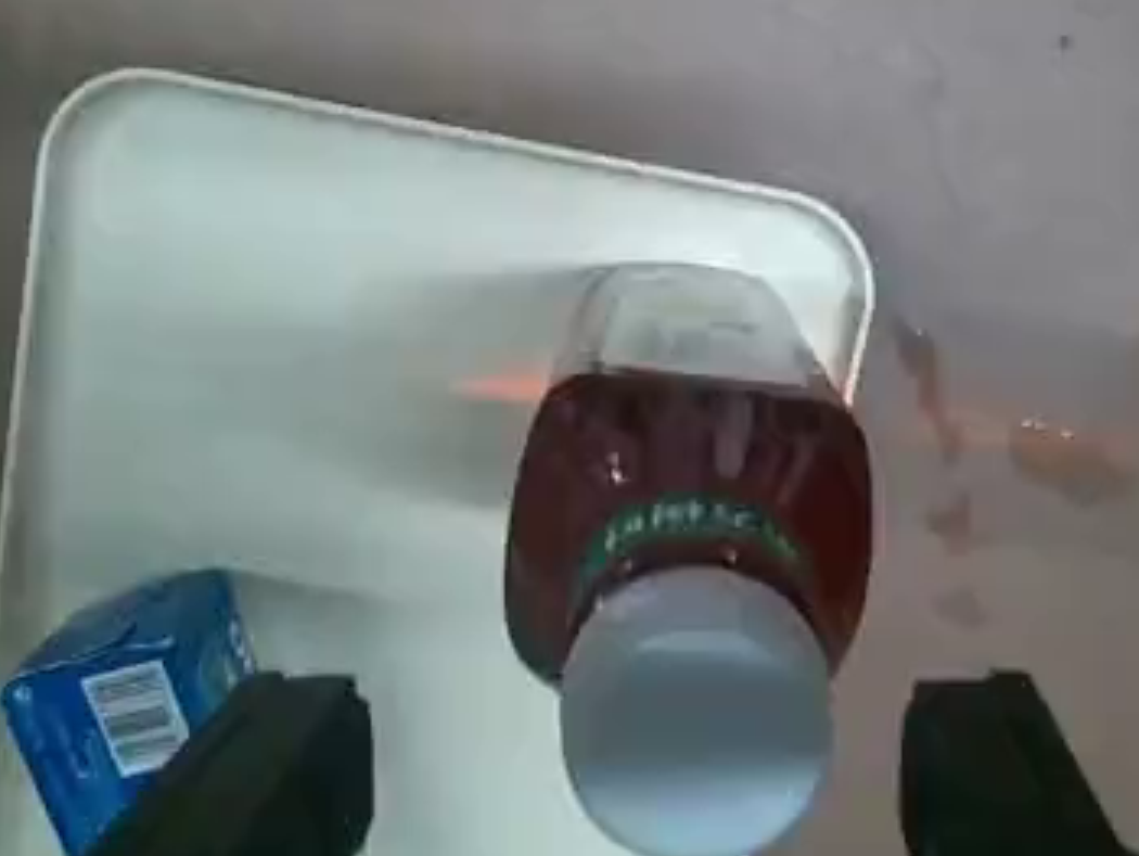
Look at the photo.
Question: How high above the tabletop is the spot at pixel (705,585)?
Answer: 23.6 cm

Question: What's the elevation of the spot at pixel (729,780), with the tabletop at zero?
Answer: 24.9 cm

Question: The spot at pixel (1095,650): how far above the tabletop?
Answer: 0.0 cm

